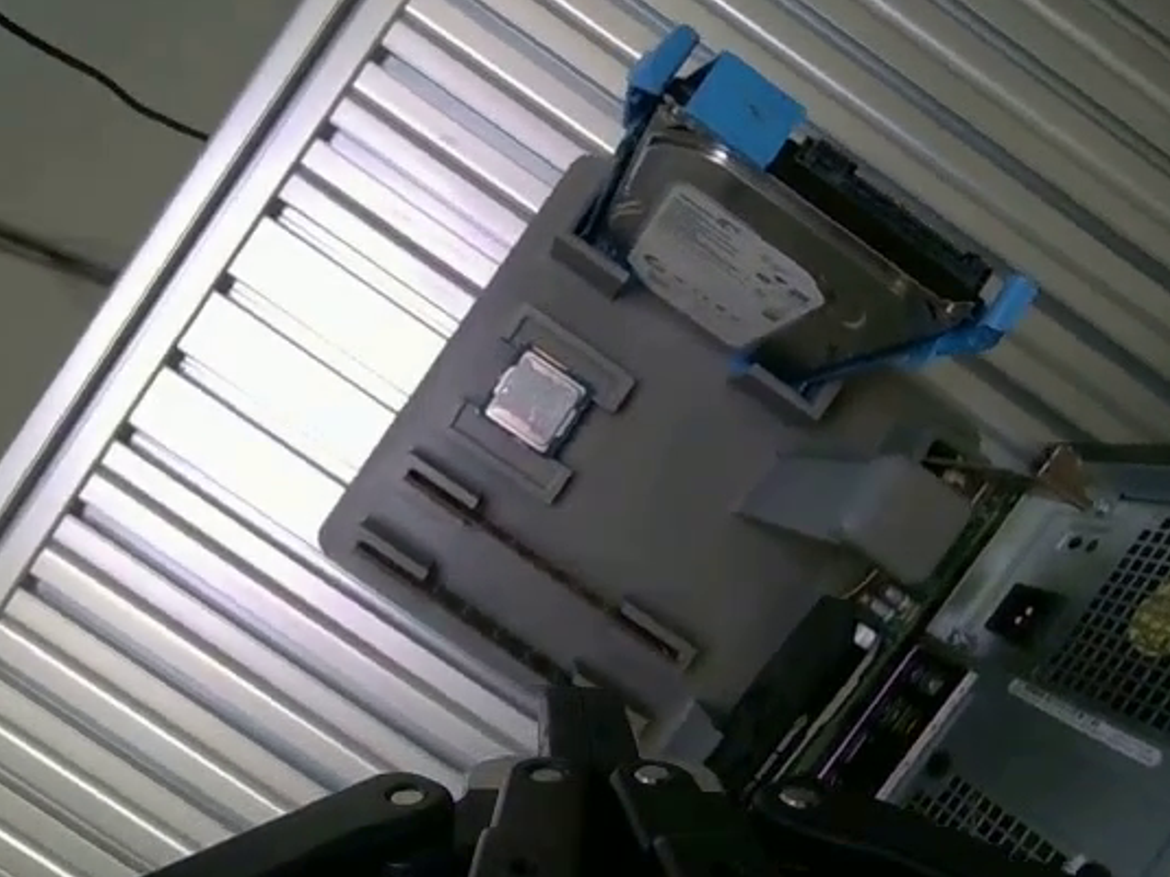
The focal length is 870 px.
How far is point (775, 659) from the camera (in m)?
0.350
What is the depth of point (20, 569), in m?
0.376
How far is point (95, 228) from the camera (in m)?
1.097
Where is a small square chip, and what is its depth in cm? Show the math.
Position in the image: (539, 399)
Endpoints: (501, 376), (571, 425)
Size in the image = sqrt((571 - 501)**2 + (425 - 376)**2) = 85 px
True size ~ 3.5 cm
Depth = focal length * true size / size in the image = 870 * 3.5 / 85 = 35.8 cm
